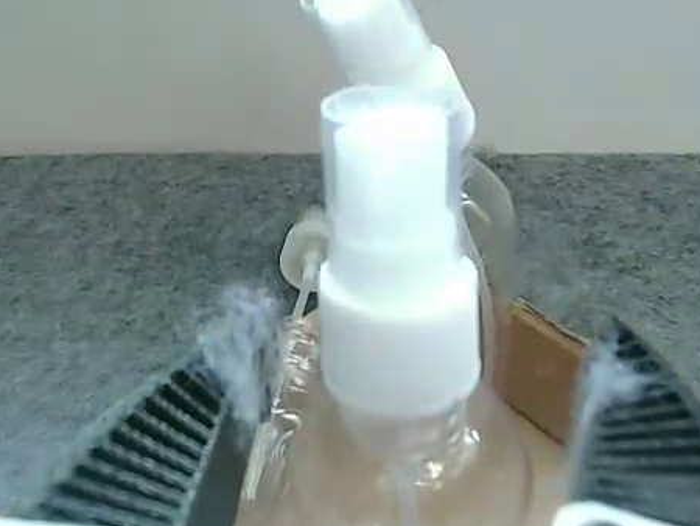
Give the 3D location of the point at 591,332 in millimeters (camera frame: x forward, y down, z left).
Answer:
(243, 23, -80)

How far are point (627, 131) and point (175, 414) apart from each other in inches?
10.41

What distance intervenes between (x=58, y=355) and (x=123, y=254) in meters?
0.05

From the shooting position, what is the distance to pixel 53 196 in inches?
12.94

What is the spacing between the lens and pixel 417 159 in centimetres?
8.9

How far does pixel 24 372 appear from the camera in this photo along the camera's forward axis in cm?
25.3

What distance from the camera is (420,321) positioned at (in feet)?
0.32

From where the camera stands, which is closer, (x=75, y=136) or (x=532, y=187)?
(x=532, y=187)

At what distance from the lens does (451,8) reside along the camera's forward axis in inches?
10.96

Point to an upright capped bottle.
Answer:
(399, 316)

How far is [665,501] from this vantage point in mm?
82

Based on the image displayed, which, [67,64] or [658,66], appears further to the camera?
[67,64]

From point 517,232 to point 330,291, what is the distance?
0.642ft

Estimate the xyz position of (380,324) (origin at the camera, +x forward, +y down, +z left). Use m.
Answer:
(0.097, 0.008, -0.004)

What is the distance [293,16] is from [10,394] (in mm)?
184

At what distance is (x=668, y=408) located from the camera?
0.312ft

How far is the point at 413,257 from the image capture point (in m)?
0.09
